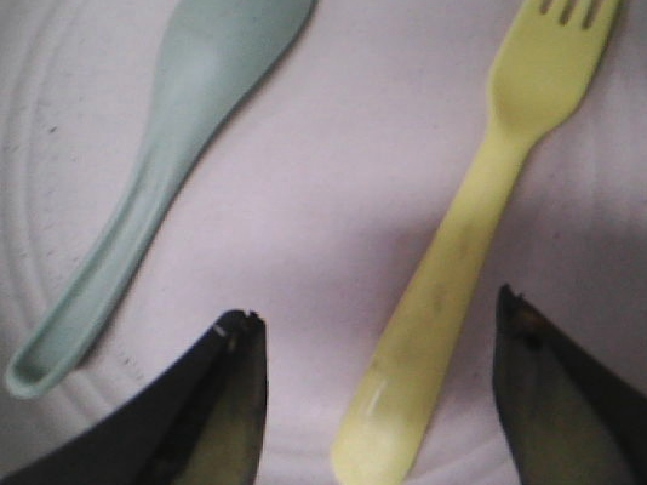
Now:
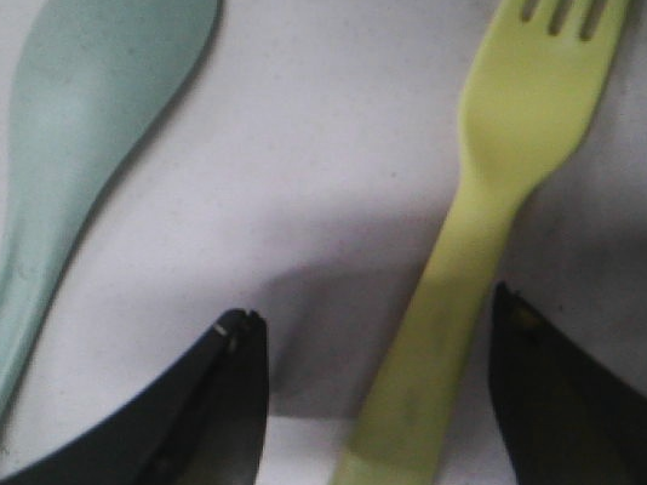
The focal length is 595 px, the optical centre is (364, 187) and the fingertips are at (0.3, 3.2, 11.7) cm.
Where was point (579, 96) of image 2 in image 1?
[579, 69]
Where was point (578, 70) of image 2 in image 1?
[579, 51]
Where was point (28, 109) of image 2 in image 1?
[174, 55]
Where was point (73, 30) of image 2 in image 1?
out of view
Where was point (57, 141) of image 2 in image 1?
[193, 82]
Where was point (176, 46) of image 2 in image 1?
[284, 20]
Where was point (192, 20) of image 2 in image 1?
[296, 1]
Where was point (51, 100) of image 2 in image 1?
[193, 49]
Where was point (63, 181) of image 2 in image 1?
[192, 114]
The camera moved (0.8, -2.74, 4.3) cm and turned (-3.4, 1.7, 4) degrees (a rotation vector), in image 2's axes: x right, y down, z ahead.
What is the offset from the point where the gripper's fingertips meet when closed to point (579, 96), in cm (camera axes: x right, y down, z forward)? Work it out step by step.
In image 1: (579, 69)
Lens distortion: small
With the camera's turn undone = (579, 69) rotated by (3.4, -1.7, -4) degrees = (552, 19)
Disparity in y = 19 − 96 = -77 px
Pixels from centre = 19 − 187 = -168 px
Depth = (focal length × move down − pixels from centre × move ahead) ÷ disparity = (595 × (-2.74) − (-168) × 4.3) ÷ (-77) = (-1630.3 − (-722.4)) ÷ (-77) = -907.9 ÷ (-77) = 11.8 cm
Right of the camera = (x − centre x) × depth ÷ focal length = (579 − 364) × 11.8 ÷ 595 = 4.3 cm
Down from the camera = (y − centre y) × depth ÷ focal length = (96 − 187) × 11.8 ÷ 595 = -1.8 cm
Offset = (right, down, depth) − fingertips = (4.3, -1.8, 11.8) − (0.3, 3.2, 11.7) = (4.0, -5.0, 0.1) cm
Would the fingertips close on that exact spot? no
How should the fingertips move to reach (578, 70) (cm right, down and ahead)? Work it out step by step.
In image 1: (579, 51)
Lens distortion: small
With the camera's turn undone = (579, 51) rotated by (3.4, -1.7, -4) degrees = (551, 1)
Disparity in y = 1 − 70 = -69 px
Pixels from centre = 1 − 187 = -186 px
Depth = (focal length × move down − pixels from centre × move ahead) ÷ disparity = (595 × (-2.74) − (-186) × 4.3) ÷ (-69) = (-1630.3 − (-799.8)) ÷ (-69) = -830.5 ÷ (-69) = 12.0 cm
Right of the camera = (x − centre x) × depth ÷ focal length = (578 − 364) × 12.0 ÷ 595 = 4.3 cm
Down from the camera = (y − centre y) × depth ÷ focal length = (70 − 187) × 12.0 ÷ 595 = -2.4 cm
Offset = (right, down, depth) − fingertips = (4.3, -2.4, 12.0) − (0.3, 3.2, 11.7) = (4.0, -5.6, 0.3) cm
Would the fingertips close on that exact spot? no
